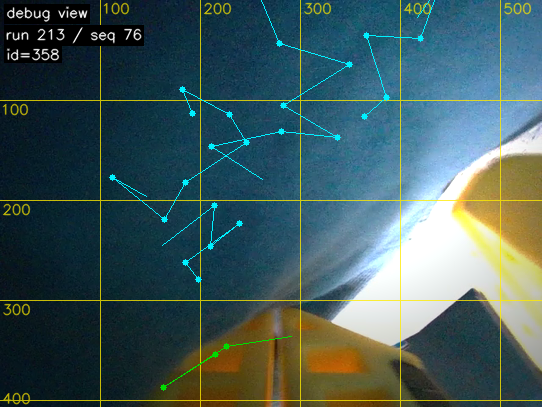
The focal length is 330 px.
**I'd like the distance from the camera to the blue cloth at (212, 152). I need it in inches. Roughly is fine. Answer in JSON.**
{"estimate_in": 2}

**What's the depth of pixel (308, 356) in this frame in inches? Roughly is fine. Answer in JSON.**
{"estimate_in": 3}

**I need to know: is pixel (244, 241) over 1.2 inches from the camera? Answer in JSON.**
{"estimate": true}

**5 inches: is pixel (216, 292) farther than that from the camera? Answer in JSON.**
{"estimate": false}

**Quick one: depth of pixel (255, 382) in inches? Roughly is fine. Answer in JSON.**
{"estimate_in": 2}

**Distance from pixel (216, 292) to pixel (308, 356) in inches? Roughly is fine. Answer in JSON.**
{"estimate_in": 1}

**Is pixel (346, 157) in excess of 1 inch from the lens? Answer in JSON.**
{"estimate": true}

